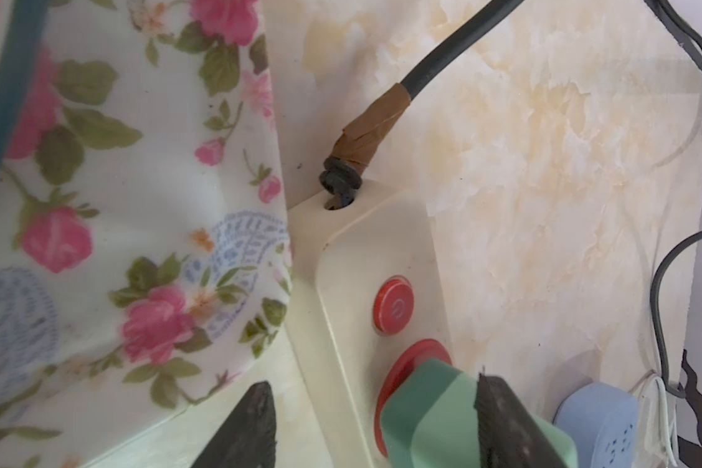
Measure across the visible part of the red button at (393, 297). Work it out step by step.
True size ≈ 1.7 cm
Edge pixels: (393, 276), (393, 334)
Size in pixels = 334 - 276 = 58 px
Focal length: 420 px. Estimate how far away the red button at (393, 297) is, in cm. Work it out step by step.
Distance from the camera = focal length * true size / size in pixels = 420 * 1.7 / 58 = 12.3 cm
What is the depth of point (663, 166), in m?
0.423
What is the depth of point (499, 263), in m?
0.225
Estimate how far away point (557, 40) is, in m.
0.246
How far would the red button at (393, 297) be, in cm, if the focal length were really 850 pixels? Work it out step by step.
Distance from the camera = focal length * true size / size in pixels = 850 * 1.7 / 58 = 24.9 cm
